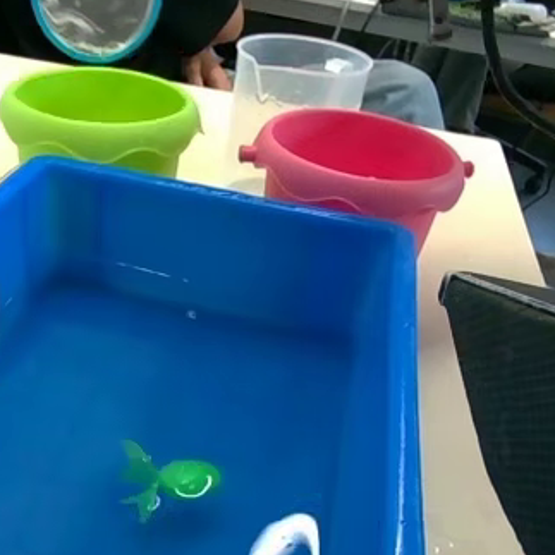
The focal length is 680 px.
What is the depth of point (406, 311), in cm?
25.1
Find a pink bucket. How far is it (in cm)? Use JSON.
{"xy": [421, 182], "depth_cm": 33.2}
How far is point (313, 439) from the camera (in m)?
0.276
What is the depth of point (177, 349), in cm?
32.4
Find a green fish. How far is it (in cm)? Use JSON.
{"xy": [186, 478], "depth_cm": 24.0}
